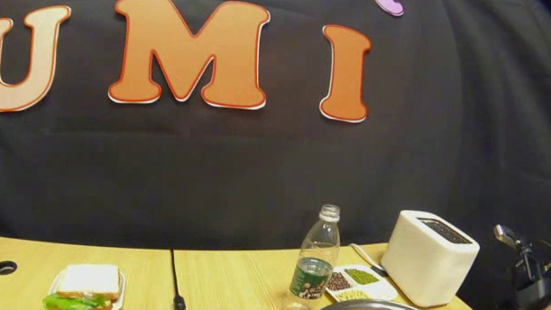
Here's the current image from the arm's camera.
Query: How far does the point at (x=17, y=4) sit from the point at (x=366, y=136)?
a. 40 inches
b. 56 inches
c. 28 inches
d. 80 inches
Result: a
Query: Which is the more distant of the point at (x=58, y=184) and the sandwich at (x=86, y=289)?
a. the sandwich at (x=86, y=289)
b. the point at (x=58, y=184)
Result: b
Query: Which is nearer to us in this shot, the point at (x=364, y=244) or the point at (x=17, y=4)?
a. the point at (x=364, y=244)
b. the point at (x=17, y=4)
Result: b
